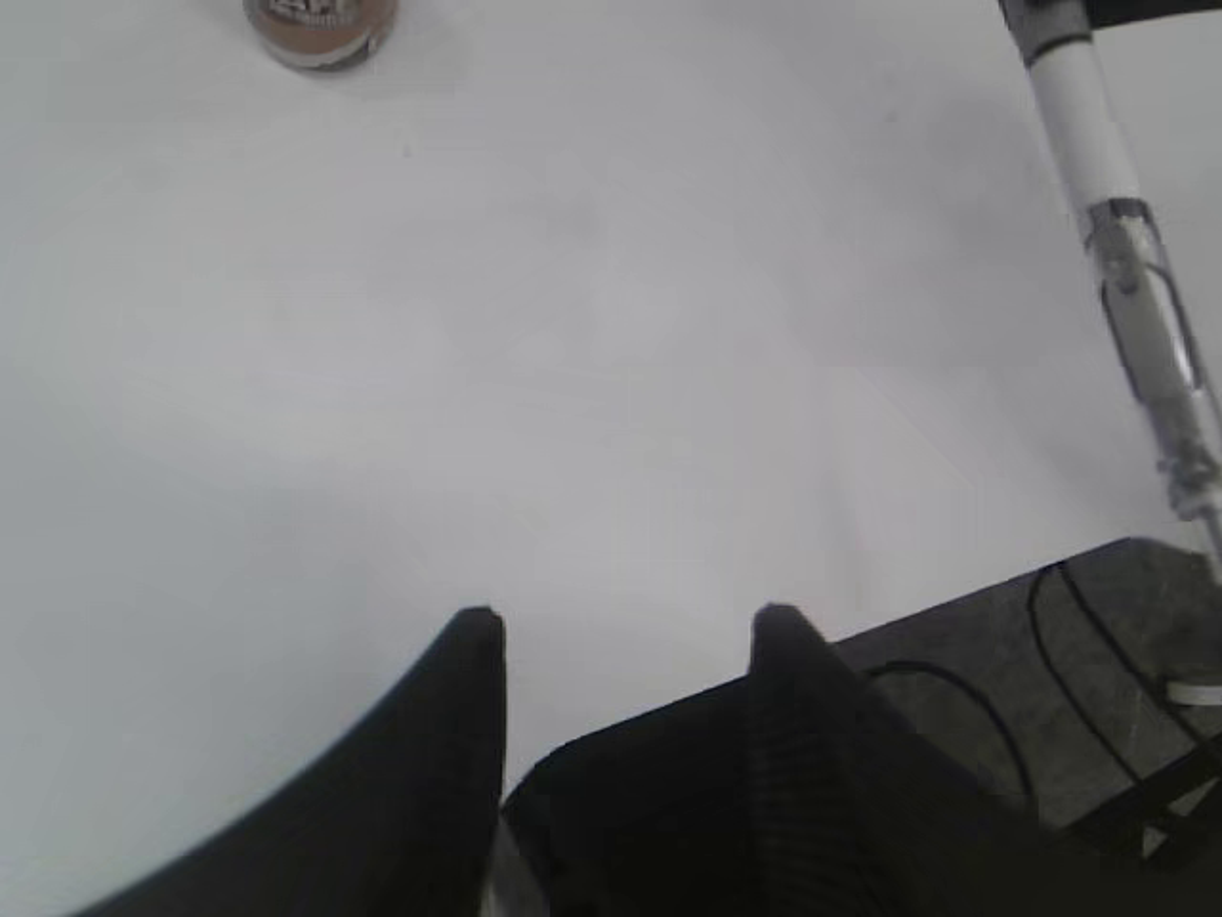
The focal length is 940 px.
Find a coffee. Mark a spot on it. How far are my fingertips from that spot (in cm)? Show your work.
Where the fingertips would meet: pixel (629, 674), depth: about 12.0 cm
Coffee: pixel (308, 33), depth: about 34.4 cm
Ahead = object depth - fingertip depth = 34.4 - 12.0 = 22.4 cm
Right of the fingertips: about -11.2 cm
Down from the fingertips: about -17.5 cm
Distance = sqrt(ahead^2 + right^2 + down^2) = sqrt(22.4^2 + (-11.2)^2 + (-17.5)^2) = 30.6 cm
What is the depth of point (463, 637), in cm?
10.8
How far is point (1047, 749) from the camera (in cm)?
159.8
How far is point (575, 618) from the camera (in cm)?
40.3
